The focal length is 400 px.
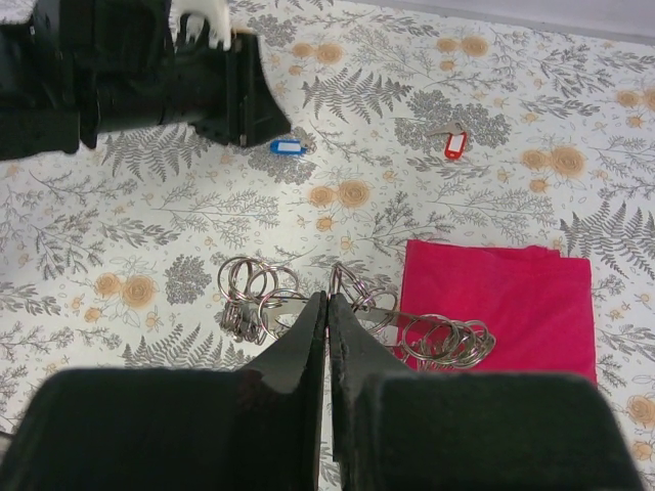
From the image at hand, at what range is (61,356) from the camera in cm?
45.5

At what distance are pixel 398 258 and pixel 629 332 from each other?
267mm

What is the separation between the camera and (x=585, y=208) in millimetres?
493

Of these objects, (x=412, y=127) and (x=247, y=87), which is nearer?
(x=247, y=87)

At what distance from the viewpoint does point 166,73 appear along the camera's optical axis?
0.31 metres

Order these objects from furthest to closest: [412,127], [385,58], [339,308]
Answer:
[385,58] > [412,127] > [339,308]

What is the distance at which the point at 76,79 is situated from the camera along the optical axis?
259mm

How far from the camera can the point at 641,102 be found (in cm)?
54.4

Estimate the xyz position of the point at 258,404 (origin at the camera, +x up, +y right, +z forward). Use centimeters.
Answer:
(-1.3, -0.6, 3.4)

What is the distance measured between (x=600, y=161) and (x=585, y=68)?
157 millimetres

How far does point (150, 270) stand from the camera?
48.7 centimetres

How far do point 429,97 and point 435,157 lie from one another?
0.10 metres

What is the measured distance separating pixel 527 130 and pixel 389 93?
0.19 metres

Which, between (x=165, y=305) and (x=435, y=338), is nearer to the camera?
(x=435, y=338)

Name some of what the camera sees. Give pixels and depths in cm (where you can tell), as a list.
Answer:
- keyring [252, 286]
- blue tag [287, 147]: 53.6 cm

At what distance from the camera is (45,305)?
1.566 ft

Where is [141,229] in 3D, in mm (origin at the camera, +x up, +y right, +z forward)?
(26, -241, 507)

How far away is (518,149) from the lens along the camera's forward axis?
525 millimetres
